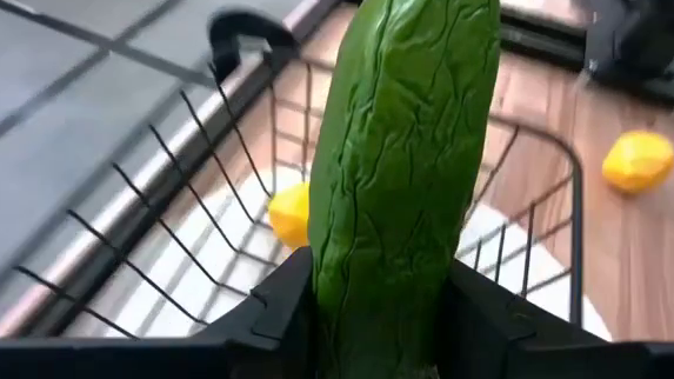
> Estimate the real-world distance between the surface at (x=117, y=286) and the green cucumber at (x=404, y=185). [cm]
Roughly 27.4 centimetres.
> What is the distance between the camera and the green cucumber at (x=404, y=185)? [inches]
Its depth is about 2.8 inches.
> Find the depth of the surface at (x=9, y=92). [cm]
Looks like 157.1 centimetres.
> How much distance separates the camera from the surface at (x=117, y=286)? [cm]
Around 27.3 centimetres.
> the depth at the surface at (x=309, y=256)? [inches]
Estimated at 3.8 inches.
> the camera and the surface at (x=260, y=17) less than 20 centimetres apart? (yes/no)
no
